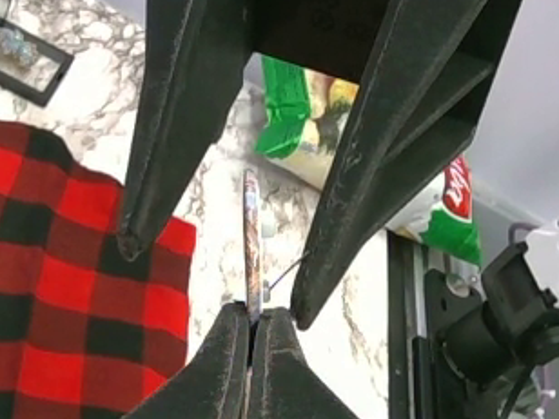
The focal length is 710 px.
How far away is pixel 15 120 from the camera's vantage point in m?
0.555

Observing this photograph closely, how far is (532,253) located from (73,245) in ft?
1.159

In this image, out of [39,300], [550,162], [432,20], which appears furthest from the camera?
[550,162]

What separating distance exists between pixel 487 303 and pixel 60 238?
361 millimetres

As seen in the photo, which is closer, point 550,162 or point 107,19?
point 107,19

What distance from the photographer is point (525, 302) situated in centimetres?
56.2

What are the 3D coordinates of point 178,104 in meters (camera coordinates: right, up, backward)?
(-0.022, 0.023, -0.156)

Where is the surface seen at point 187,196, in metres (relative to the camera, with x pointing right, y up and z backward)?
(-0.078, 0.010, -0.609)

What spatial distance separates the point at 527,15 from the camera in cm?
74.9

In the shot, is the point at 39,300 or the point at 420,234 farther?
the point at 420,234

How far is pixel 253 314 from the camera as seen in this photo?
134 mm

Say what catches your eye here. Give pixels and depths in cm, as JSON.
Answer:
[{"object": "brooch", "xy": [251, 243], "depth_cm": 14.6}]

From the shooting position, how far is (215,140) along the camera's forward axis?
189mm

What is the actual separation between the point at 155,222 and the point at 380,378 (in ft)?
1.537

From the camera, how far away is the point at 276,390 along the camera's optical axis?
0.095 meters

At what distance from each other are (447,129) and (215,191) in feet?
1.495

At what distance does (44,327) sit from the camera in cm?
45.1

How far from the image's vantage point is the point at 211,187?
63.1cm
